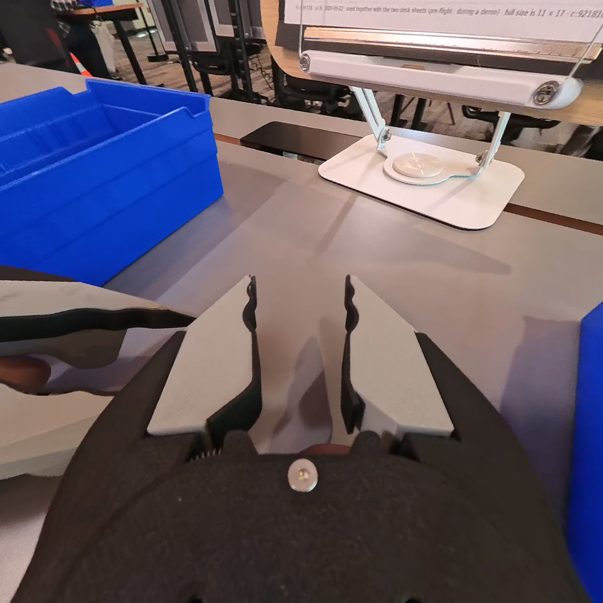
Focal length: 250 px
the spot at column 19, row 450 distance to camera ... 8.2 cm
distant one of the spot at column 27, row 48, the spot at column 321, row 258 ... the spot at column 27, row 48
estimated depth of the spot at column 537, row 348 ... 18.3 cm
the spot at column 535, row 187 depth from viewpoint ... 30.4 cm
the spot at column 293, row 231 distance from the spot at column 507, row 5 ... 21.1 cm
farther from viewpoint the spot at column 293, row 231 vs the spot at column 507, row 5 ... the spot at column 293, row 231
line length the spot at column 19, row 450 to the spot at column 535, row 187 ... 47.2 cm
